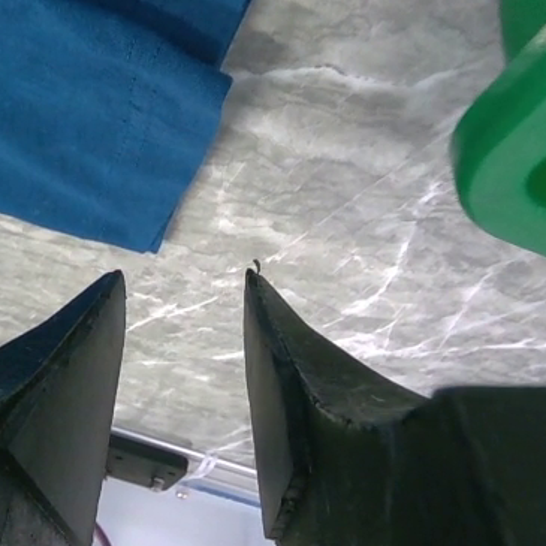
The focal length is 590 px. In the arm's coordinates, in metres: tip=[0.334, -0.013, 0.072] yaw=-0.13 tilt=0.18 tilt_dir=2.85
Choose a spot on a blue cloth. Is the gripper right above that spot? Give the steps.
Blue cloth: pixel (0, 32)
Going straight down, the gripper lands at: (221, 131)
Error right in the image ≈ -0.064 m
Error up in the image ≈ 0.033 m
Image right, in the arm's axes = (cos(yaw), sin(yaw)) = (cos(-0.13), sin(-0.13)) = (0.992, -0.130)
Image up, in the arm's axes = (-sin(yaw), cos(yaw)) = (0.130, 0.992)
Move = error right × image right + error up × image up = -0.064 × (0.992, -0.130) + 0.033 × (0.130, 0.992) = (-0.059, 0.041) m
New position = tip + move = (0.334, -0.013) + (-0.059, 0.041) = (0.275, 0.028) m
Length of the move = √((-0.059)² + 0.041²) = 0.072 m
Lined up (within 0.02 m)? 0.072 ≥ 0.02, so no
